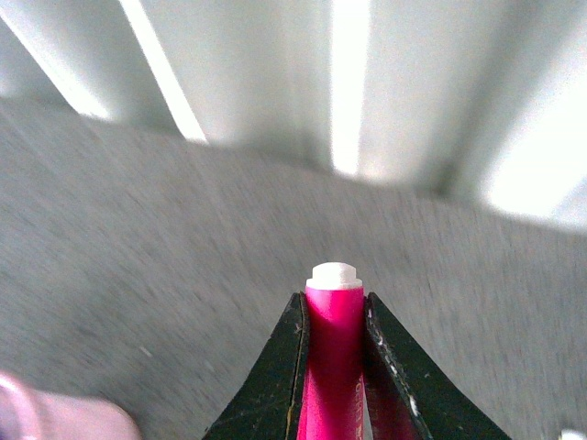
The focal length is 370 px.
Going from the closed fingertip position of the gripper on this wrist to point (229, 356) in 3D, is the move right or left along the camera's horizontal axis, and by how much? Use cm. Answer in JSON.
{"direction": "left", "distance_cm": 5.3}

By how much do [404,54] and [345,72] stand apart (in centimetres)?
3.9

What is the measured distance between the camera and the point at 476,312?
25.6 centimetres

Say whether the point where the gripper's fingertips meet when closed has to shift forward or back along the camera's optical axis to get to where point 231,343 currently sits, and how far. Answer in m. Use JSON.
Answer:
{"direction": "forward", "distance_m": 0.161}

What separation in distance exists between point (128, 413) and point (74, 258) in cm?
14.7

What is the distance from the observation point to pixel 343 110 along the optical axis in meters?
0.277

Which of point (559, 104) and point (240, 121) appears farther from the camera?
point (240, 121)

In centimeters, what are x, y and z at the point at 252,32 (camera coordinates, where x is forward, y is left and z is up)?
(28.1, 3.2, 14.9)

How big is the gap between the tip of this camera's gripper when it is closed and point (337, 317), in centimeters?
1.4

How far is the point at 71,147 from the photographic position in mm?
395

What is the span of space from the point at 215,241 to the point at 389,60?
7.51 inches

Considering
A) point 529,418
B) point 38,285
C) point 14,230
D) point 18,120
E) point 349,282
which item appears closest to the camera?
point 349,282

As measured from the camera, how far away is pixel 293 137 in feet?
1.245

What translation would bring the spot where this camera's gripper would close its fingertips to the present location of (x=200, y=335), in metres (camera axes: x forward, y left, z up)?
(0.167, 0.077, -0.059)

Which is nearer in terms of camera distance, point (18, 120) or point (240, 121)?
point (240, 121)

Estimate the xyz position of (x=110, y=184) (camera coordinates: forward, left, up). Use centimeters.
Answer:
(35.9, 18.1, 3.9)

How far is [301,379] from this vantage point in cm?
7.1

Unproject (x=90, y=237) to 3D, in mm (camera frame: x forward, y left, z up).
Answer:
(326, 183, -12)

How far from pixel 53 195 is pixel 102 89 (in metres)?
0.119

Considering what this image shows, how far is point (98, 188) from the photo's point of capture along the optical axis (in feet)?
1.175

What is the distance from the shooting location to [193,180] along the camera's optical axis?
0.350 metres

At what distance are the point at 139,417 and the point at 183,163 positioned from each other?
0.740 feet

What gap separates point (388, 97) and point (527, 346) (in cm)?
19.0

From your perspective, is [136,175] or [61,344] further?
[136,175]

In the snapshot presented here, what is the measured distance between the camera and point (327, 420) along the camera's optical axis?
88 mm

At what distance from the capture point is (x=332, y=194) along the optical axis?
12.77 inches

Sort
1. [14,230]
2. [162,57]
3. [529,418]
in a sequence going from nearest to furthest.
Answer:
[529,418] → [162,57] → [14,230]
